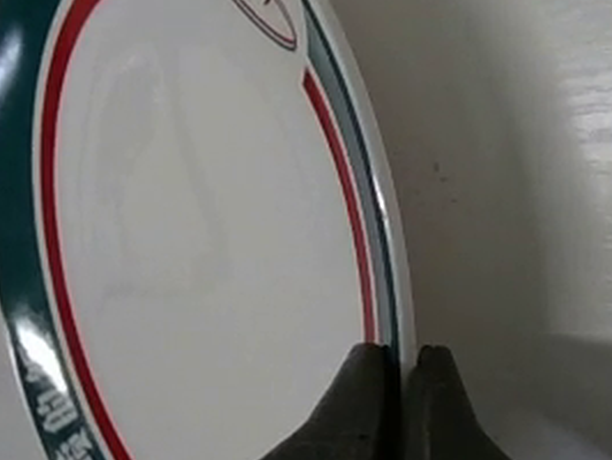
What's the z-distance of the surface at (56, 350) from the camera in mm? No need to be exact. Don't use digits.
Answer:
Two hundred forty-seven millimetres.
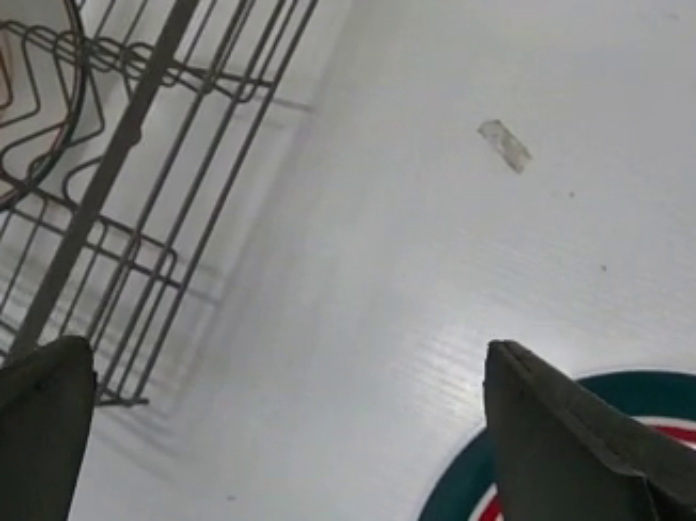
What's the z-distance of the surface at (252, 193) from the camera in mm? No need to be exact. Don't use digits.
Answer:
Four hundred thirty millimetres.
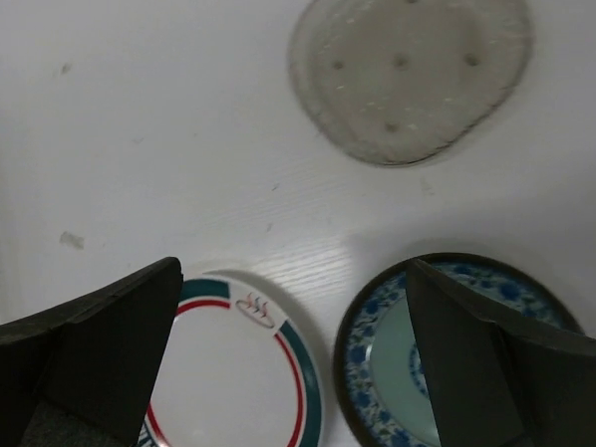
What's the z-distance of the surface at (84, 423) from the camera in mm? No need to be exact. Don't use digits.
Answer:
Eighty-eight millimetres.
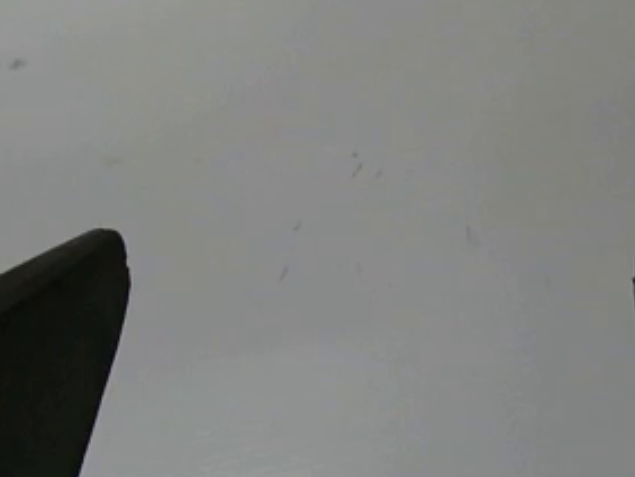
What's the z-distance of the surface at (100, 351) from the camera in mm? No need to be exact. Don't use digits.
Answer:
One hundred forty-six millimetres.
